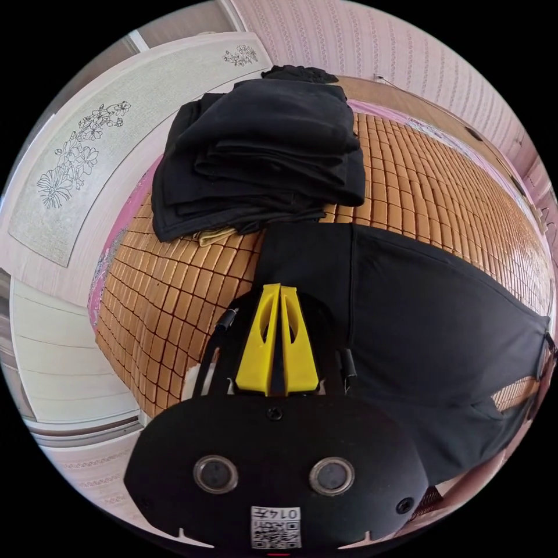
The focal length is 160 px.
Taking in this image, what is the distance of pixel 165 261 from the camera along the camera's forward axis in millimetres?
244

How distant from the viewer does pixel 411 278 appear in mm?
164

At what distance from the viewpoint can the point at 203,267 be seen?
0.746ft

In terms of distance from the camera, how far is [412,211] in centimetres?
19.0

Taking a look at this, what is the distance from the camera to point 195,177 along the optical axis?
14.9cm

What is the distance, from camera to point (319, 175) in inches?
5.69

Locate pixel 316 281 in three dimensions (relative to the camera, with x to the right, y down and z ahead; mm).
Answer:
(41, -3, 184)

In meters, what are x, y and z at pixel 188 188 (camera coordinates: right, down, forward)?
(-0.106, -0.111, 0.152)

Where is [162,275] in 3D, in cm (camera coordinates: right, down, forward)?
(-20.4, -1.5, 23.9)

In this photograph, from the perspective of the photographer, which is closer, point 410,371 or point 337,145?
point 337,145

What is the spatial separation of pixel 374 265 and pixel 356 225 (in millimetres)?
56

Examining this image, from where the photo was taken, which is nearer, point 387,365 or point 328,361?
point 328,361

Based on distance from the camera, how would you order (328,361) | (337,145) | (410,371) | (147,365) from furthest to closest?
(147,365) > (410,371) > (337,145) > (328,361)

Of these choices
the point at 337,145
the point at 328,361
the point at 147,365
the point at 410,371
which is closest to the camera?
the point at 328,361

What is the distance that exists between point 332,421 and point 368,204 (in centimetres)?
25.6

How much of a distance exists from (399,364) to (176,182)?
0.331 m

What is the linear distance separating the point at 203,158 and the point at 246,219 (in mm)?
95

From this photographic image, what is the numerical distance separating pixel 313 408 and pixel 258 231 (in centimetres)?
22.0

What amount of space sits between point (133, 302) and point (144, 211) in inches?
9.72

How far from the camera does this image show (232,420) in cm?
4.2

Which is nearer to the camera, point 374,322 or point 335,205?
point 374,322

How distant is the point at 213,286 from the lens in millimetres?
217

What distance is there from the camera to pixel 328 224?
0.644ft
